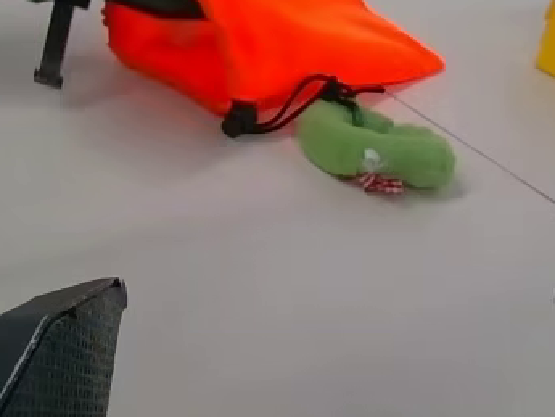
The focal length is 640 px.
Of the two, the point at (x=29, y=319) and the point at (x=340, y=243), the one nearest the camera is the point at (x=29, y=319).
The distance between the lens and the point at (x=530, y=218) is 0.31 metres.
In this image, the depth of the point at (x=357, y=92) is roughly 0.40 metres.
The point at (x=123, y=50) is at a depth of 0.36 metres.
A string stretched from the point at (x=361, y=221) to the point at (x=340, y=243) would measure 0.02 metres.
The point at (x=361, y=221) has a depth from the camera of 0.29 metres.
